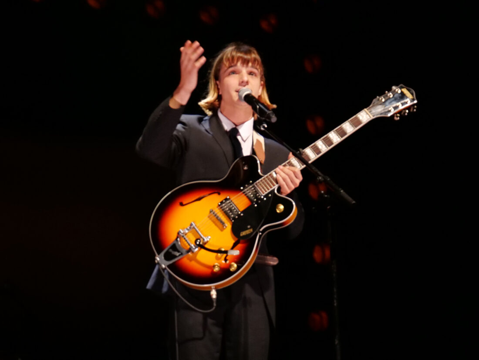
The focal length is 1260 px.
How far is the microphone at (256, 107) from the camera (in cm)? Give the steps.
Opposite edges: (239, 90), (273, 123)
Actual size parallel to the image plane: about 15.7 cm
Size in pixels = sqrt((273 - 239)^2 + (123 - 90)^2) = 47 px
Depth = focal length * actual size / size in pixels = 1260 * 15.7 / 47 = 420.9 cm
